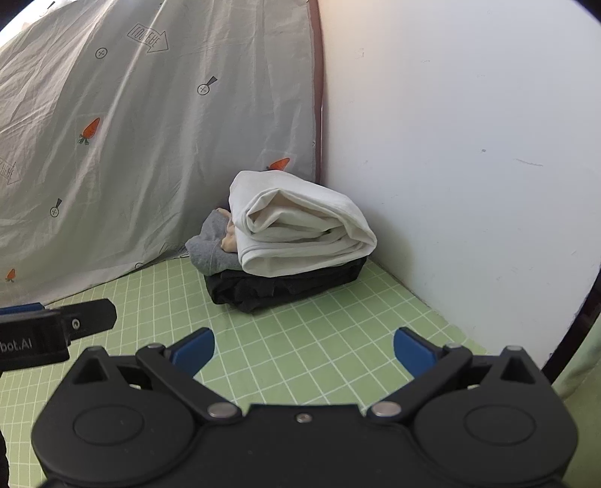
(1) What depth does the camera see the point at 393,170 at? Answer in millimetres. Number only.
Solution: 504
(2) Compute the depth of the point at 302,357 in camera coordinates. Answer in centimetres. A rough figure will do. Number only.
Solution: 38
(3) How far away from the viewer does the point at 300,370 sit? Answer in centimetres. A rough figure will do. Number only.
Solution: 36
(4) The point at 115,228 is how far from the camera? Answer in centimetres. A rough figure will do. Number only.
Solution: 61
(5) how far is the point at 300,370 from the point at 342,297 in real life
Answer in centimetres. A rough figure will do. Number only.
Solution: 17
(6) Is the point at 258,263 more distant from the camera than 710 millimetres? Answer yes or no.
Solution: No
